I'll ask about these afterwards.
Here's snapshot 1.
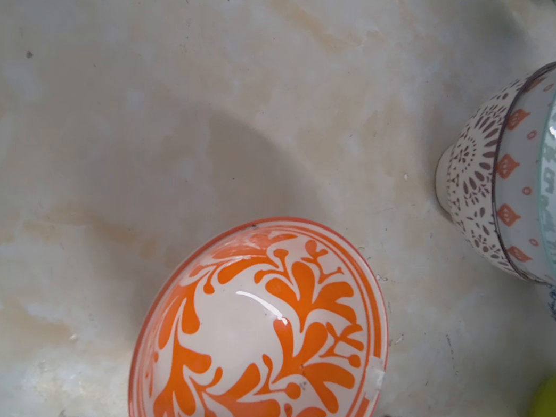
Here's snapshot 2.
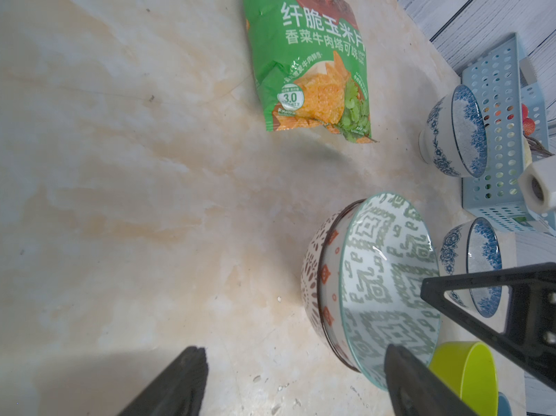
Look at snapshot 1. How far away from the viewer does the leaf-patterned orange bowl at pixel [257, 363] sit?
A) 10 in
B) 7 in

B) 7 in

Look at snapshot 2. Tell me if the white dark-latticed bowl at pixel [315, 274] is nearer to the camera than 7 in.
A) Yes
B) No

A) Yes

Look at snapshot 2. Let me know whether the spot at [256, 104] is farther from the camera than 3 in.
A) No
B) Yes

B) Yes

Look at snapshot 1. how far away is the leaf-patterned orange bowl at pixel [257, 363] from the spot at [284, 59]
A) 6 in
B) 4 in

A) 6 in

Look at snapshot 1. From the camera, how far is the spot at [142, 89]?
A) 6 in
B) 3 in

A) 6 in

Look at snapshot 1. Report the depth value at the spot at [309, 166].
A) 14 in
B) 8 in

B) 8 in

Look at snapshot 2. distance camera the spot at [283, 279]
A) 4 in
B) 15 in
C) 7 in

C) 7 in

